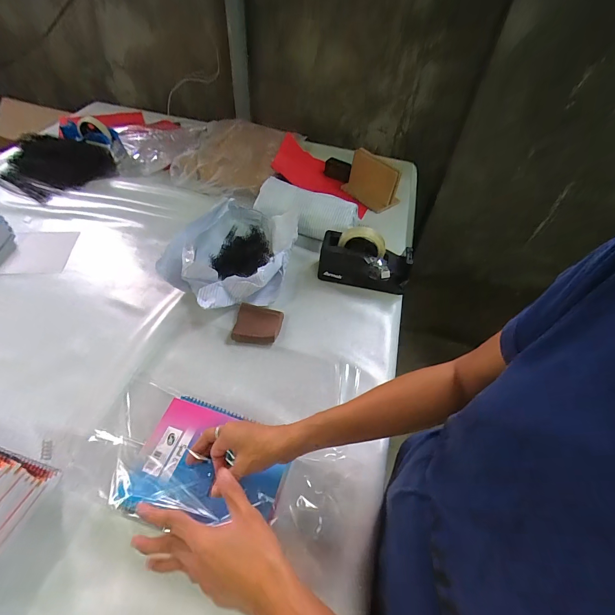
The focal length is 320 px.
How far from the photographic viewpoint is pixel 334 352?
0.641 m

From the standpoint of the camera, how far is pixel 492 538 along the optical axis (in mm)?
218

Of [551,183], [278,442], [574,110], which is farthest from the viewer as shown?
[551,183]

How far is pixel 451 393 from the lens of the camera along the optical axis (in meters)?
0.391

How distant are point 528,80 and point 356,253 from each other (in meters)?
0.777

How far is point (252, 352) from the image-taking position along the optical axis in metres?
0.631

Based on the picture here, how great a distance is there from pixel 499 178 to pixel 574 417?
49.91 inches

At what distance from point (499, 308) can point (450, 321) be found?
0.245 metres

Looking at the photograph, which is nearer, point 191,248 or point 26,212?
point 191,248

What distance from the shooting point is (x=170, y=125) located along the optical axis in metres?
1.205

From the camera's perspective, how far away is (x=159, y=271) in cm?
65.8

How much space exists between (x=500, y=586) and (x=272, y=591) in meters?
0.170

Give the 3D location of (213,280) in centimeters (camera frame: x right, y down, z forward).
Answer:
(-19.7, -5.6, 67.5)

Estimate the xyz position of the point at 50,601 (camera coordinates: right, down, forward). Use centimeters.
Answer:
(-31.1, 35.5, 39.0)

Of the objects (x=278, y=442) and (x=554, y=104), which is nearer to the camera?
(x=278, y=442)

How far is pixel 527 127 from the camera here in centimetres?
108.0

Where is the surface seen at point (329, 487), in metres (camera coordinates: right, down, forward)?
(0.033, 0.270, 0.485)

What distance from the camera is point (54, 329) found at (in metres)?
0.640

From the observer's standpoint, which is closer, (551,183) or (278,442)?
(278,442)

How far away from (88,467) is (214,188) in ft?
2.367

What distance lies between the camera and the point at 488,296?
164.9 centimetres

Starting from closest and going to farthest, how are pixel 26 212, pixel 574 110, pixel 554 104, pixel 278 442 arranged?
1. pixel 278 442
2. pixel 26 212
3. pixel 574 110
4. pixel 554 104

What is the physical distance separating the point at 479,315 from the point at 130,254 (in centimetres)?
167.0
